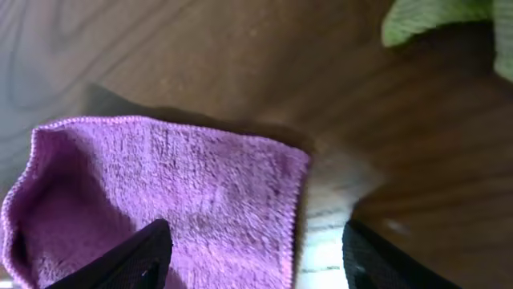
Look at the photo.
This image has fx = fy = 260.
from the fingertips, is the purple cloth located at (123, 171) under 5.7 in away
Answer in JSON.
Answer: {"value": true}
